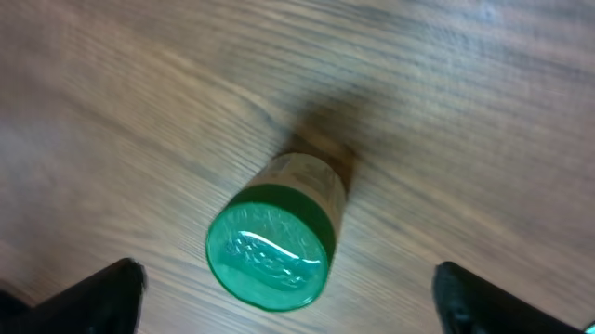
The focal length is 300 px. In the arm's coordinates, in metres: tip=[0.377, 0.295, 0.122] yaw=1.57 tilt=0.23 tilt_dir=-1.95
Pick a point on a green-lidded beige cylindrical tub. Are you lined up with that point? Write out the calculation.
Green-lidded beige cylindrical tub: at (273, 231)
Going straight down, the gripper lands at: (334, 156)
Offset right in the picture ≈ -0.019 m
Offset up in the picture ≈ -0.012 m
Picture right, in the arm's axes = (cos(yaw), sin(yaw)) = (cos(1.57), sin(1.57)) = (0.001, 1.000)
Picture up, in the arm's axes = (-sin(yaw), cos(yaw)) = (-1.000, 0.001)
Move = offset right * picture right + offset up * picture up = -0.019 * (0.001, 1.000) + (-0.012) * (-1.000, 0.001) = (0.012, -0.019) m
Target = tip + move = (0.377, 0.295) + (0.012, -0.019) = (0.389, 0.276) m
Distance to move = sqrt(0.012^2 + (-0.019)^2) = 0.022 m
Lined up (within 0.02 m)? 0.022 >= 0.02, so no
